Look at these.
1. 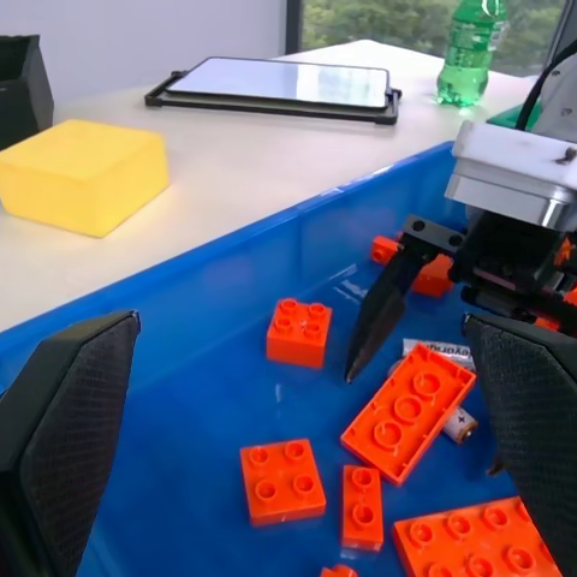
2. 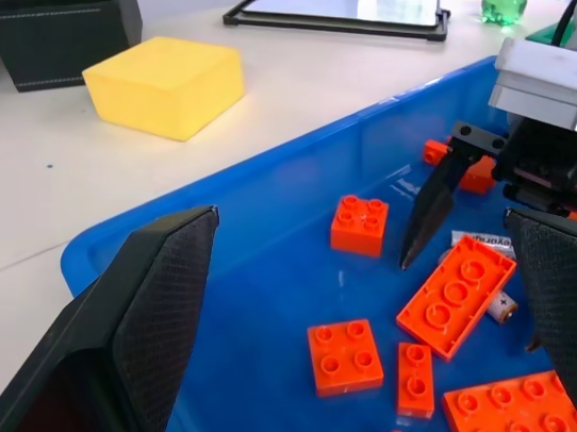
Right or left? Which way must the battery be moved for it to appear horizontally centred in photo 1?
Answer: left
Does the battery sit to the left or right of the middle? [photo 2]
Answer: right
